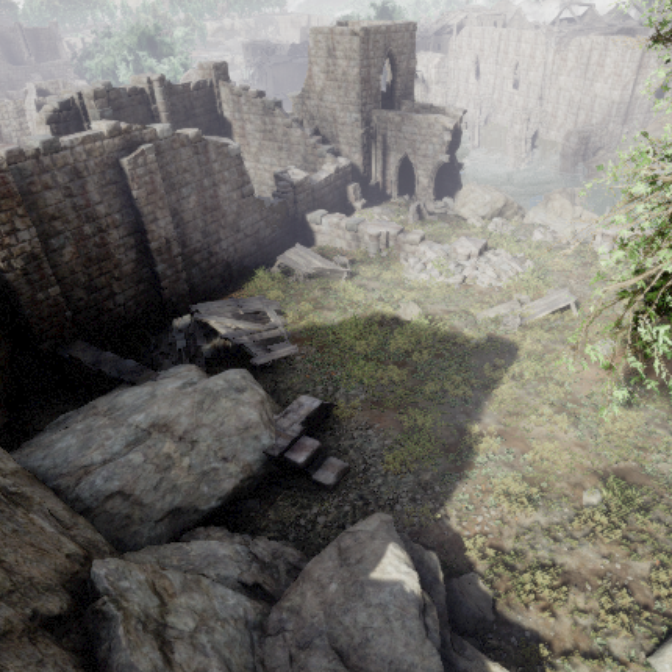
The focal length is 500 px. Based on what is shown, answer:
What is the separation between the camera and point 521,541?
10.6 m

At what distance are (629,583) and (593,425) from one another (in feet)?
15.7

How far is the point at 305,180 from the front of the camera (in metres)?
26.9

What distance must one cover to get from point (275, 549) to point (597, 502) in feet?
24.3

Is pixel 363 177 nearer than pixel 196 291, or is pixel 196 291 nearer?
pixel 196 291

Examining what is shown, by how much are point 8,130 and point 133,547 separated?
1585 inches

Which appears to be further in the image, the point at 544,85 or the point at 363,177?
the point at 544,85

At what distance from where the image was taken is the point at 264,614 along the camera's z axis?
28.0 ft

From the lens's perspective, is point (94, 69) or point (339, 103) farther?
point (94, 69)

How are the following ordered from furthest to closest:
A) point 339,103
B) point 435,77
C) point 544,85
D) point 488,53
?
1. point 435,77
2. point 488,53
3. point 544,85
4. point 339,103

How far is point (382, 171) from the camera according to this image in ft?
115

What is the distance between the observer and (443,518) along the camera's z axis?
448 inches

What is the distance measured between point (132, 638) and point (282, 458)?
6.43m

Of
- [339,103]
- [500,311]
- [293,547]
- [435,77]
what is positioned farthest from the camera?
[435,77]

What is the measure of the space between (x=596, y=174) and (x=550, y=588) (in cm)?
4431

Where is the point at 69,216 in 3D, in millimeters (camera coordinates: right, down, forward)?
(-8767, -3893, 17260)

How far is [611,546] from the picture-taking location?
1024cm

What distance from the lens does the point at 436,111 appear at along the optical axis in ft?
111

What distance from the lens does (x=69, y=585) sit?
7660mm

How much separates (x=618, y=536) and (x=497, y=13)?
293 feet

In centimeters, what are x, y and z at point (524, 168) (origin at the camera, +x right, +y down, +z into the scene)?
(1908, -1676, 5062)

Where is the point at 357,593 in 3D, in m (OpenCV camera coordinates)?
(0.39, 4.55, 8.55)

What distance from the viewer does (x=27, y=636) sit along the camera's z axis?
599cm
